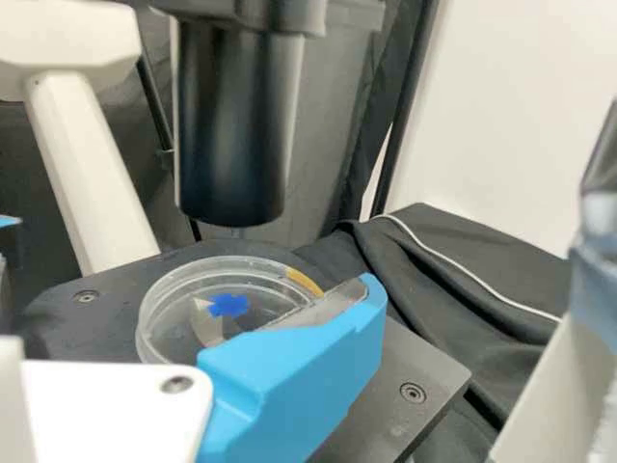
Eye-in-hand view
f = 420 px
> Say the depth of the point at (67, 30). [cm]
31.2 centimetres.
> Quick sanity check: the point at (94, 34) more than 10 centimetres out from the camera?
Yes.
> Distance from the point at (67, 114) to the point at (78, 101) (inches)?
Close to 0.6 inches.
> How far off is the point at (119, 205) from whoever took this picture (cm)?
It's 28.8 centimetres away.
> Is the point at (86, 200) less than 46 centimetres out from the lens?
Yes.
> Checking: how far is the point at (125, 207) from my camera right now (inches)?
Somewhere near 11.4 inches.
